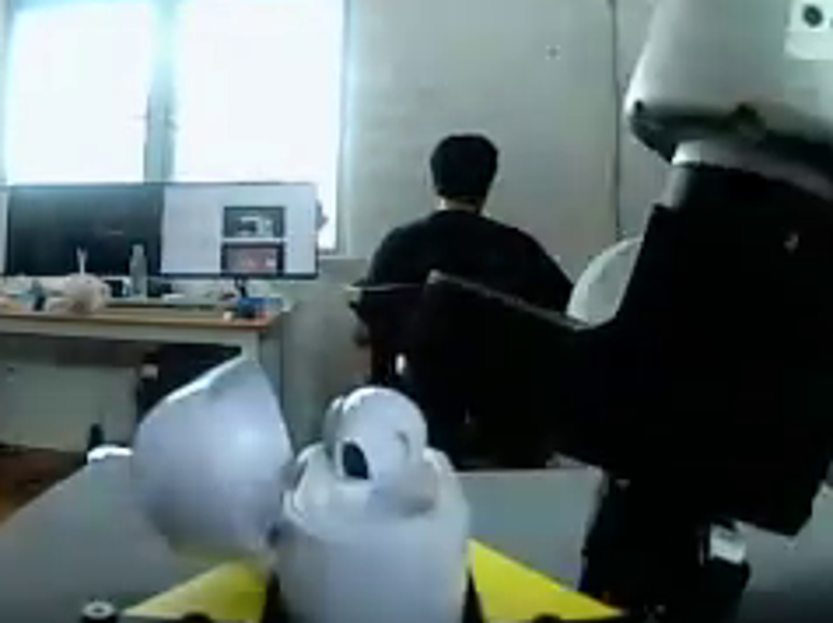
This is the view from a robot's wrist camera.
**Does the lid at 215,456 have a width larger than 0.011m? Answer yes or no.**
yes

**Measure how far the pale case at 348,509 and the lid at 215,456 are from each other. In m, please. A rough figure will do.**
0.02

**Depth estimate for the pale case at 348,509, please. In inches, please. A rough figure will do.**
4

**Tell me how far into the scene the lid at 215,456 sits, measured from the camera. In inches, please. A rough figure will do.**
4

